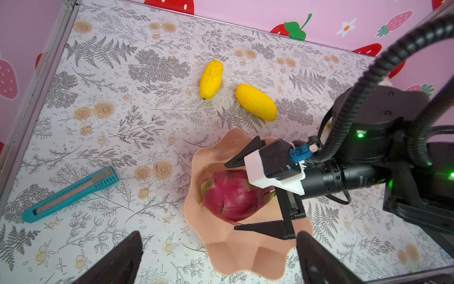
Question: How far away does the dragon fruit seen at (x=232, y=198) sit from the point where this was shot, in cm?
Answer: About 21.9 centimeters.

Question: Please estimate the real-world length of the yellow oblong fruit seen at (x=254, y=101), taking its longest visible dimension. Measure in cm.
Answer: About 11.7 centimeters.

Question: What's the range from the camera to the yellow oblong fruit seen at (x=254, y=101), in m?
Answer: About 0.382 meters.

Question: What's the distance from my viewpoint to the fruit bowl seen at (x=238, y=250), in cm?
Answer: About 29.0 centimeters.

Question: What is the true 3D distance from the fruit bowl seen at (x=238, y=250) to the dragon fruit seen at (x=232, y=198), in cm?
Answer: About 13.2 centimeters.

